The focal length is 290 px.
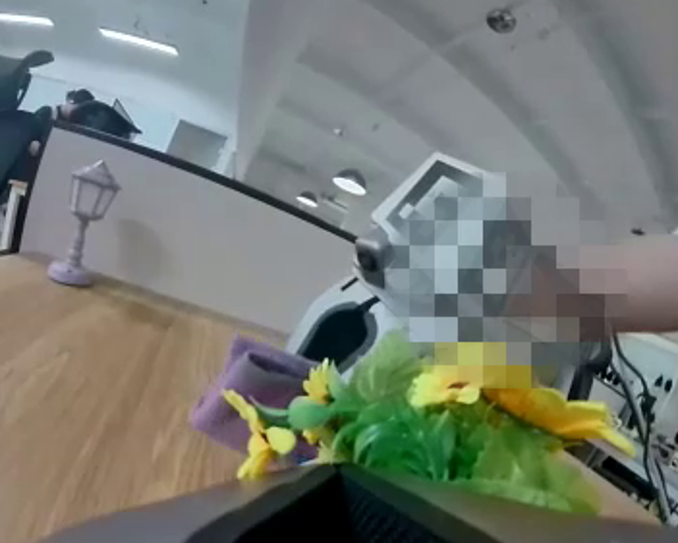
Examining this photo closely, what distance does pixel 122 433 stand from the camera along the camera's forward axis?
15.9cm

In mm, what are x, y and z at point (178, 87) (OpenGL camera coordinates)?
(-2485, 3008, -4020)

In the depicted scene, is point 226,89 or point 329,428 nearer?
point 329,428

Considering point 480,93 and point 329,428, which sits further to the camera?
point 480,93

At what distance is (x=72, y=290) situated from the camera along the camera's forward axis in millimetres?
342

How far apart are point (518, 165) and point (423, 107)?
5.530 ft

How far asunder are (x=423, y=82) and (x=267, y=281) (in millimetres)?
3942

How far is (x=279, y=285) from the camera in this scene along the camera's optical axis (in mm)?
590

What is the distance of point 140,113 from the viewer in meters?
3.889

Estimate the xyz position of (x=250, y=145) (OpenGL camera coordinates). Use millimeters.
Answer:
(-1366, 1997, -4387)

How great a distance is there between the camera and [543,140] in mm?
3343

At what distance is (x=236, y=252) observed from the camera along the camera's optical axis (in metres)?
0.552

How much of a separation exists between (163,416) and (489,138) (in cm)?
478.9

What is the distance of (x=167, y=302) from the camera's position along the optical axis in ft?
1.556

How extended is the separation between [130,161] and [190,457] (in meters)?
0.521

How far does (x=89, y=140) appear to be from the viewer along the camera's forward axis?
42.3 cm

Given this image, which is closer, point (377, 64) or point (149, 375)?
point (149, 375)

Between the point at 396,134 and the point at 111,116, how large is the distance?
4526 millimetres

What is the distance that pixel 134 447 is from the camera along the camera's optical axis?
0.153 meters

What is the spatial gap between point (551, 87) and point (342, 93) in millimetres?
2803

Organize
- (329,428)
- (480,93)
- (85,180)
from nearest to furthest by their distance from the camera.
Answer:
(329,428), (85,180), (480,93)

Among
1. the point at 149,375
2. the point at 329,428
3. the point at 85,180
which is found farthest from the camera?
the point at 85,180

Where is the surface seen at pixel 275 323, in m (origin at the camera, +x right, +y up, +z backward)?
(-0.135, -0.108, -0.598)
